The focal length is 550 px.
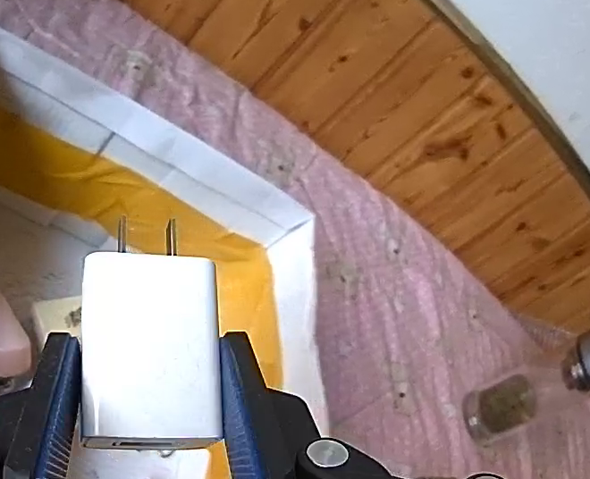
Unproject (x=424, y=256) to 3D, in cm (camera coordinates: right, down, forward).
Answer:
(16.6, 2.3, 69.2)

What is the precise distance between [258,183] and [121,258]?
202 mm

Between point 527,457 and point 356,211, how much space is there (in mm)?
412

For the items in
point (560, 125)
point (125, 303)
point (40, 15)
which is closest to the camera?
point (125, 303)

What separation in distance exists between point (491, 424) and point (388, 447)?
0.183 m

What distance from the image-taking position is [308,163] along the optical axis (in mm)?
610

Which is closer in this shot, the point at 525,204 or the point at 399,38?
the point at 399,38

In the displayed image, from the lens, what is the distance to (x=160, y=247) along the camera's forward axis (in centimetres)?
35.0

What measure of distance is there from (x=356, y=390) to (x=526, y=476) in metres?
0.355

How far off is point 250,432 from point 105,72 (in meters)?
0.439

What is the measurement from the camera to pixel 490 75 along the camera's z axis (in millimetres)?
581

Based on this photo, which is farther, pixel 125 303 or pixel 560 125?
pixel 560 125

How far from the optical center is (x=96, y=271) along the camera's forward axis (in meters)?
0.113

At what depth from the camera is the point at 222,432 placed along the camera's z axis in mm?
109

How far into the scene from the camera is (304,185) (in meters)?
0.584

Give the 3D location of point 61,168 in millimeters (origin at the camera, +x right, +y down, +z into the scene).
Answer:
(-133, -41, 294)

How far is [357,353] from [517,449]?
12.84 inches

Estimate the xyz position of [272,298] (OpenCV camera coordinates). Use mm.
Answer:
(-13, 36, 332)

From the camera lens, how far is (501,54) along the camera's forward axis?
1.865ft

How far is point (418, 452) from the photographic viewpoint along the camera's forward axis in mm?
498

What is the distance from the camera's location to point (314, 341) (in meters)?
0.285

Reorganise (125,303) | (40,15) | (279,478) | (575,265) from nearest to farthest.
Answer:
(279,478)
(125,303)
(40,15)
(575,265)

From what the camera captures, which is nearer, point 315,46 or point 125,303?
point 125,303
